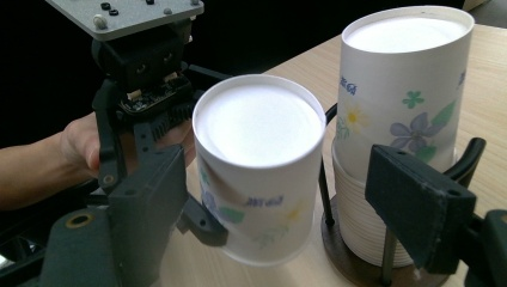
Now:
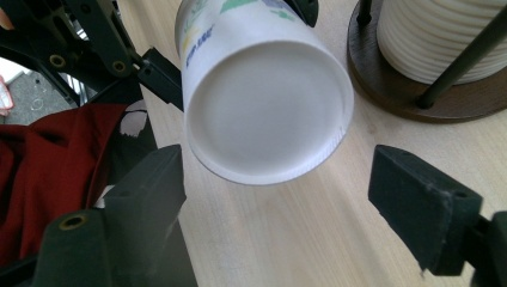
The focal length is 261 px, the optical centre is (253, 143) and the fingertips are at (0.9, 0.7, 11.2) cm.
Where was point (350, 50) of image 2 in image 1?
[326, 244]
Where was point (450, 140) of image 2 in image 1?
out of view
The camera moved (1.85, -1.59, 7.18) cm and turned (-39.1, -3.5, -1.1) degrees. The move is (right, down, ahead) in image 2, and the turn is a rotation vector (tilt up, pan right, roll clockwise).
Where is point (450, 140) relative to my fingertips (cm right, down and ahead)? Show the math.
In image 1: out of view, so can't triangulate
Depth ≈ 14.8 cm
Right of the camera = (x - centre x) · depth / focal length = (450 - 253) · 14.8 / 261 = 11.2 cm
Down from the camera = (y - centre y) · depth / focal length = (140 - 143) · 14.8 / 261 = -0.2 cm
Offset = (right, down, depth) - fingertips = (11.2, -0.2, 14.8) - (0.9, 0.7, 11.2) = (10.3, -0.9, 3.6) cm
Between the fingers? no
